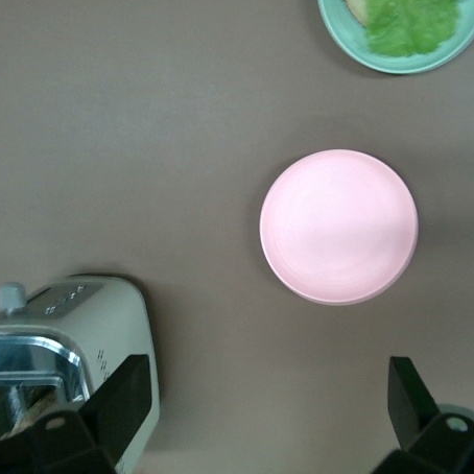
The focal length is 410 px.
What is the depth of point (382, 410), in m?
0.592
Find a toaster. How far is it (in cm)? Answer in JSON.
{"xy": [37, 359], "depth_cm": 39.4}
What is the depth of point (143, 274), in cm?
55.4
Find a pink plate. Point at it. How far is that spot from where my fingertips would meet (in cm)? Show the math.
Where the fingertips would meet: pixel (269, 380), depth ≈ 16.4 cm
Pink plate: pixel (338, 223), depth ≈ 53.0 cm
Ahead = object depth - fingertip depth = 53.0 - 16.4 = 36.6 cm
Right of the fingertips ≈ 6.8 cm
Down from the fingertips ≈ -6.8 cm
Total distance = √(ahead² + right² + down²) = √(36.6² + 6.8² + (-6.8)²) = 37.8 cm
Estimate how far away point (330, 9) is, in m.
0.458
